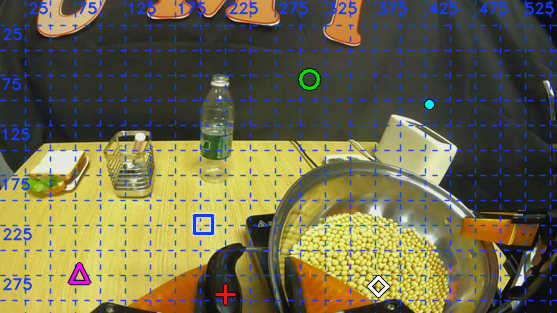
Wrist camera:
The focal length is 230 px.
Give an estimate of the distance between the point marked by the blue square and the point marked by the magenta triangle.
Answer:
About 0.229 m
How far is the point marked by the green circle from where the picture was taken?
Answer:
About 0.675 m
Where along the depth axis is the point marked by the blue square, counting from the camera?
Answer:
About 0.338 m
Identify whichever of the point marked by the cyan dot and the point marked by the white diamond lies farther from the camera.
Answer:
The point marked by the cyan dot
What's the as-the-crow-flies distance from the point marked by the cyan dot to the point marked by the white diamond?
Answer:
About 1.071 m
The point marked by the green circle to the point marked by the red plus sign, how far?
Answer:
About 0.697 m
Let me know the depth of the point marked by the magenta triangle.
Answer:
About 0.170 m
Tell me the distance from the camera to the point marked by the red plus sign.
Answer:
About 0.096 m
